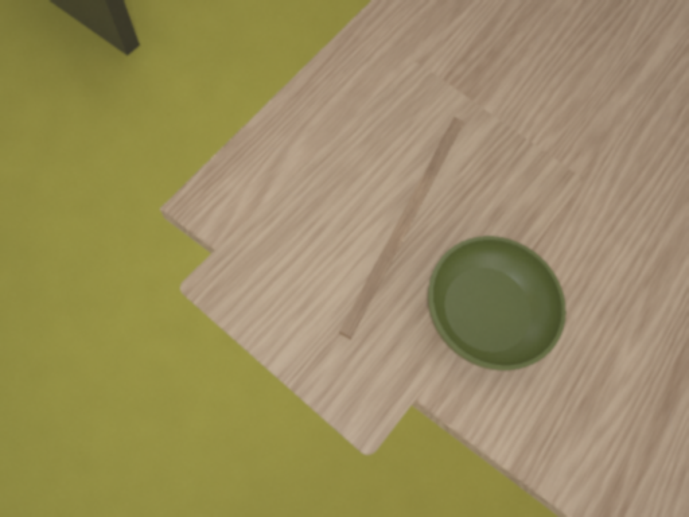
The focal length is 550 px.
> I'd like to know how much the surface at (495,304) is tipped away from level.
0 degrees
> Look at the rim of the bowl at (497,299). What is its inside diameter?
0.130 metres
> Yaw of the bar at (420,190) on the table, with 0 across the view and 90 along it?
63 degrees
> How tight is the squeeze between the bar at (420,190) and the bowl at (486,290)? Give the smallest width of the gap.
0.045 metres
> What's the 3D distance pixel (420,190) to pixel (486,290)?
0.131 metres
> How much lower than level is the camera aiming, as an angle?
68 degrees
